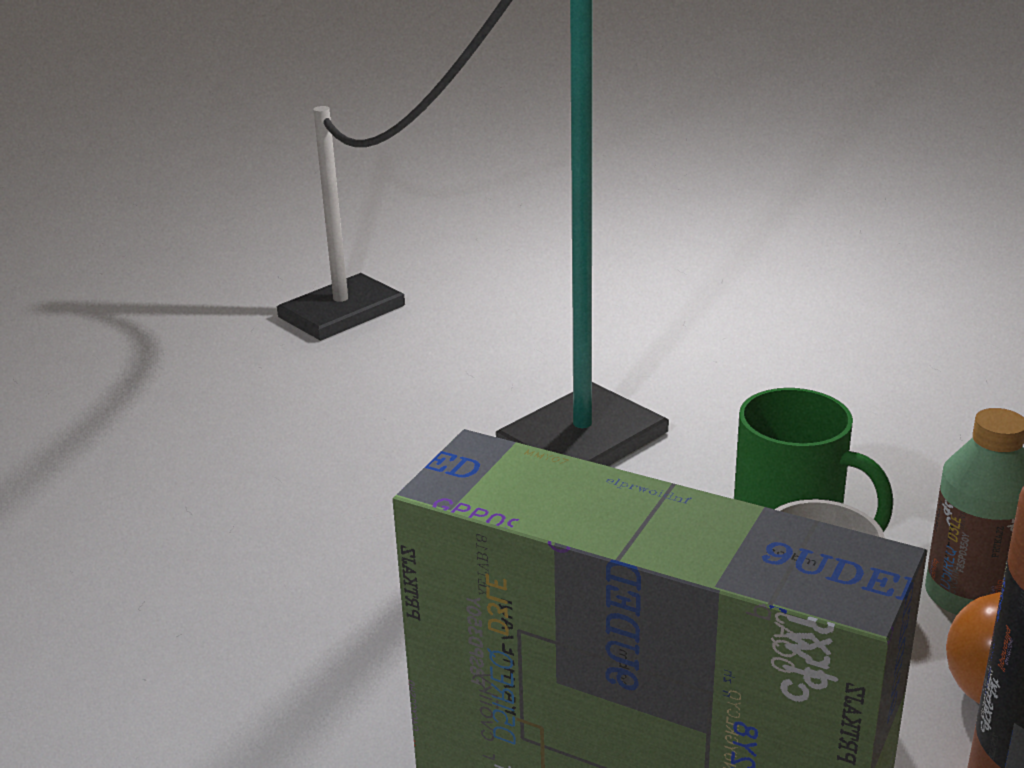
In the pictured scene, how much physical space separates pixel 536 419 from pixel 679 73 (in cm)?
93.8

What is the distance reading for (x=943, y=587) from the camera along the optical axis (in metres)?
0.866

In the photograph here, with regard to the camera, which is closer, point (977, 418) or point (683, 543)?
point (683, 543)

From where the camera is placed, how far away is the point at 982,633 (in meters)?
0.767

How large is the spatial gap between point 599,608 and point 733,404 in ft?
2.059

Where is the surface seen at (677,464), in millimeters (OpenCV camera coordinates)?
(125, 61, 1026)

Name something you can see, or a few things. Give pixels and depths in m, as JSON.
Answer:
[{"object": "mug", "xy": [800, 464], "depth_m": 0.868}]

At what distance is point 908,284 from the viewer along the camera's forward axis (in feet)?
4.190

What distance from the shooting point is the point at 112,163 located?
1.617 meters

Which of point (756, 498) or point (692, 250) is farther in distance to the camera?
point (692, 250)

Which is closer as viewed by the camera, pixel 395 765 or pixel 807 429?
pixel 395 765

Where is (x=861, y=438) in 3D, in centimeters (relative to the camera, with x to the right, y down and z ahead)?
(26.9, 4.2, 104.9)

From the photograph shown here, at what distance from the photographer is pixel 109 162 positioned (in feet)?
5.314

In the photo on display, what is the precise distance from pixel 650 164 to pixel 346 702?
907 millimetres

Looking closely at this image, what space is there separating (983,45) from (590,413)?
3.882 ft

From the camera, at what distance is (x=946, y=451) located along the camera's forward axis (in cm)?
103.0

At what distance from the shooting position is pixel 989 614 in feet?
2.535

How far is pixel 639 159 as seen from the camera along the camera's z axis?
157.8 centimetres
